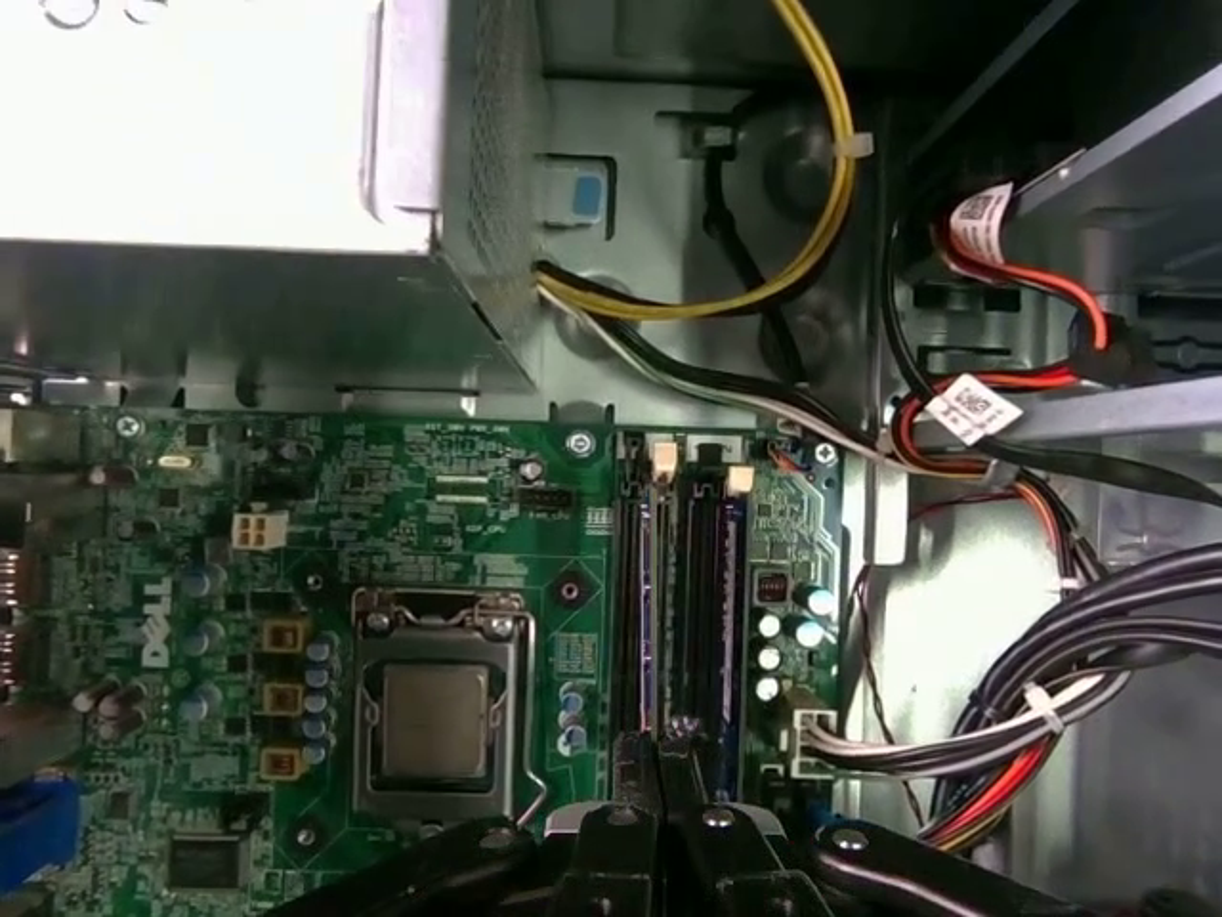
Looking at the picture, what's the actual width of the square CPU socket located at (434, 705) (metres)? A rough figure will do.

0.03 m

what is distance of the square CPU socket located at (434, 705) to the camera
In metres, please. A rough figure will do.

0.22 m

